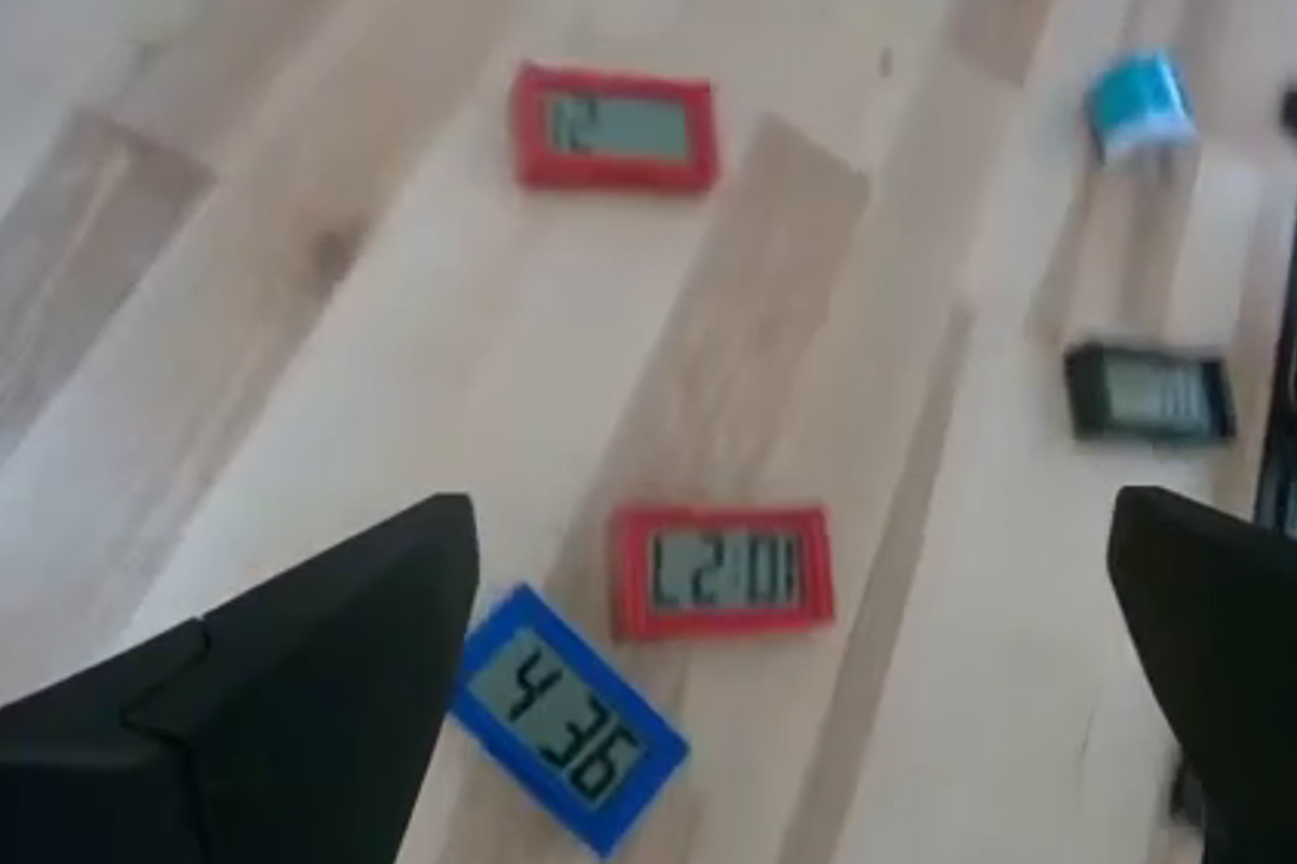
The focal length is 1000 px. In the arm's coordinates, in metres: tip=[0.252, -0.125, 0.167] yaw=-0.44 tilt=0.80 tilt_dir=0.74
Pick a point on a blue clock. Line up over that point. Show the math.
Blue clock: pixel (557, 727)
Spot straight below the gripper: (519, 660)
Offset right in the image ≈ 0.011 m
Offset up in the image ≈ -0.016 m
Image right, in the arm's axes = (cos(yaw), sin(yaw)) = (cos(-0.44), sin(-0.44)) = (0.905, -0.426)
Image up, in the arm's axes = (-sin(yaw), cos(yaw)) = (0.426, 0.905)
Move = offset right · image right + offset up · image up = 0.011 · (0.905, -0.426) + (-0.016) · (0.426, 0.905) = (0.003, -0.019) m
New position = tip + move = (0.252, -0.125) + (0.003, -0.019) = (0.255, -0.144) m
Distance to move = √(0.003² + (-0.019)²) = 0.019 m
Lined up before the move (within 0.02 m)? 0.019 < 0.02, so yes
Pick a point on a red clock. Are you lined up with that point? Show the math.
Red clock: pixel (723, 570)
Spot straight below the gripper: (519, 660)
Offset right in the image ≈ 0.056 m
Offset up in the image ≈ 0.026 m
Image right, in the arm's axes = (cos(yaw), sin(yaw)) = (cos(-0.44), sin(-0.44)) = (0.905, -0.426)
Image up, in the arm's axes = (-sin(yaw), cos(yaw)) = (0.426, 0.905)
Move = offset right · image right + offset up · image up = 0.056 · (0.905, -0.426) + 0.026 · (0.426, 0.905) = (0.062, 0.000) m
New position = tip + move = (0.252, -0.125) + (0.062, 0.000) = (0.314, -0.125) m
Distance to move = √(0.062² + 0.000²) = 0.062 m
Lined up (within 0.02 m)? 0.062 ≥ 0.02, so no
